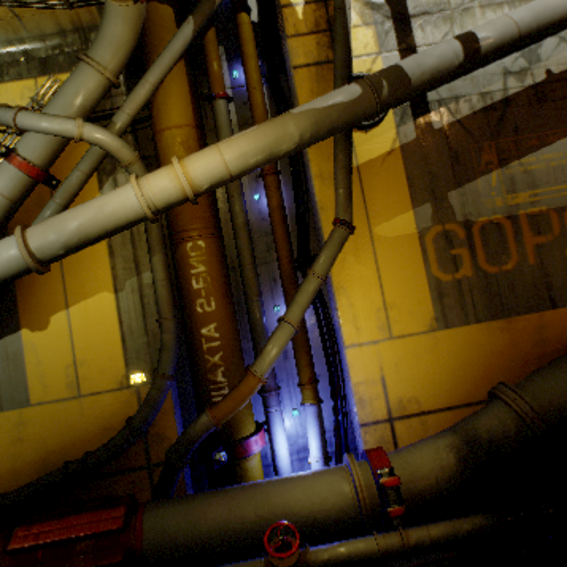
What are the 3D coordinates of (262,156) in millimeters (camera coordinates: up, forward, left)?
(1533, 5891, 253)

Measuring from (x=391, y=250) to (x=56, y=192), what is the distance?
4629mm

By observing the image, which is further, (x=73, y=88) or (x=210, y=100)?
(x=210, y=100)

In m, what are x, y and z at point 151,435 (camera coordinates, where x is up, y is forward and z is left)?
(-1.99, 7.07, 1.78)

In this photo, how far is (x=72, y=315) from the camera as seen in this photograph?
22.8 ft

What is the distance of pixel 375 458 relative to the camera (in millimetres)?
6189

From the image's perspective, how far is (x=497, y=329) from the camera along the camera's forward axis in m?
7.34

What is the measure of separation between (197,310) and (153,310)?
26.8 inches

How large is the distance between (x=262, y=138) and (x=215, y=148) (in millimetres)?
577

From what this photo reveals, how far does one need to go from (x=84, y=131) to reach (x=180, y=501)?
4541 mm

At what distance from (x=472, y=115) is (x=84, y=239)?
5589 mm

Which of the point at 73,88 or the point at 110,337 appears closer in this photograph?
the point at 73,88

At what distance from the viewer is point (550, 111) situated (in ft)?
24.0

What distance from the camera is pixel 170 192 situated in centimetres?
580

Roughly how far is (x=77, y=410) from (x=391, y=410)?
13.9 ft

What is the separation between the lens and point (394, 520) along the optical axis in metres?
5.70

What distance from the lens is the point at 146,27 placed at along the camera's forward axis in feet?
21.8

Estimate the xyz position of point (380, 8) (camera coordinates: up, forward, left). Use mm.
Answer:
(4063, 7084, -1424)

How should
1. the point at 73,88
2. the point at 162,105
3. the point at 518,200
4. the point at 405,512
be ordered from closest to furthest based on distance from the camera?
the point at 405,512, the point at 73,88, the point at 162,105, the point at 518,200

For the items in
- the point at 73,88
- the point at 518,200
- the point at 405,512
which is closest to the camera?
the point at 405,512

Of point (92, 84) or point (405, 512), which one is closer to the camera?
point (405, 512)

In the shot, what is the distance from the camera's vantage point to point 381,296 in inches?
284

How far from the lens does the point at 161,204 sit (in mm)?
5844
